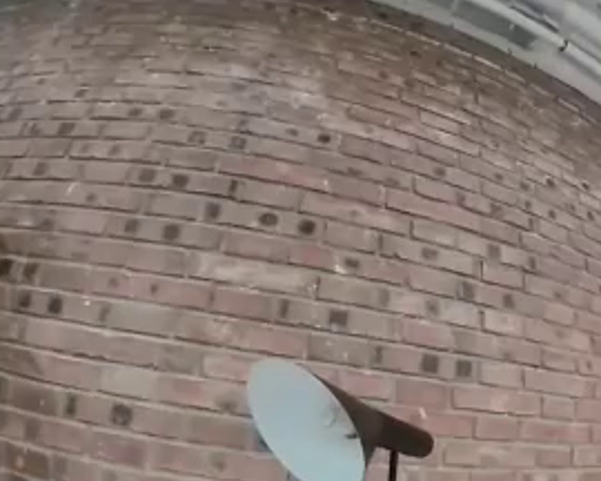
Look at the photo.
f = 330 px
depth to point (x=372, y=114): 861 mm
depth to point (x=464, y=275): 681 mm
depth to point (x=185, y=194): 707 mm
